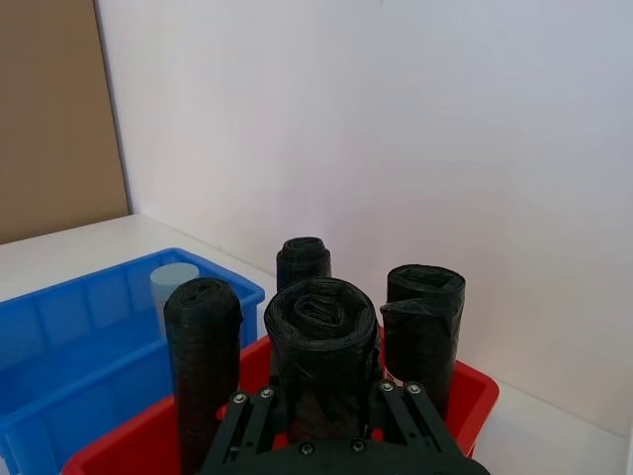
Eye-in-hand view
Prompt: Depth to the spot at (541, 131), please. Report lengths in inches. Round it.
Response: Roughly 12 inches from the viewpoint.

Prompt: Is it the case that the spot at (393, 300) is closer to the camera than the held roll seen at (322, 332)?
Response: No

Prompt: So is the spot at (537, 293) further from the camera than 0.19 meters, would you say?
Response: Yes

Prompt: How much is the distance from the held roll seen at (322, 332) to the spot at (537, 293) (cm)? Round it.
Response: Around 28 centimeters.

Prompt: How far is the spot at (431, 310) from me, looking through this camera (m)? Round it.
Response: 0.22 meters, roughly.

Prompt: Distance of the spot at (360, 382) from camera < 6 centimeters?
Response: No

